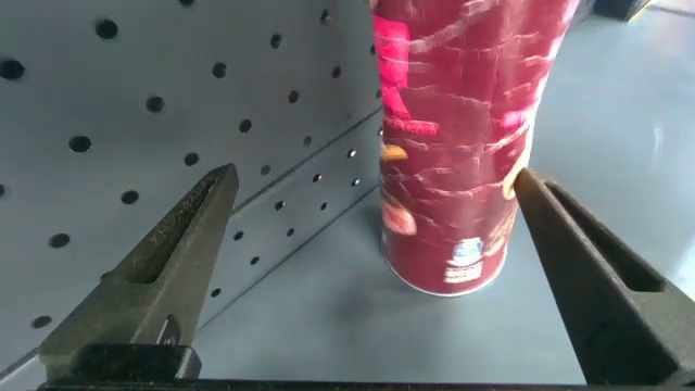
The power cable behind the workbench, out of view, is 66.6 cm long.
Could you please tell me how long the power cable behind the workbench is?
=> 66.6 cm
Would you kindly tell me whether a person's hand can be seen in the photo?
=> No, there is no person's hand in view.
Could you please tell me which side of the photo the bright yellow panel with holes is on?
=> The panel with holes is on the left, but it is grey rather than bright yellow.
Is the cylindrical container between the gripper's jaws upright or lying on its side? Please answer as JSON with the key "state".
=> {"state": "upright"}
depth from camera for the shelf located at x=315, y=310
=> 184 mm.
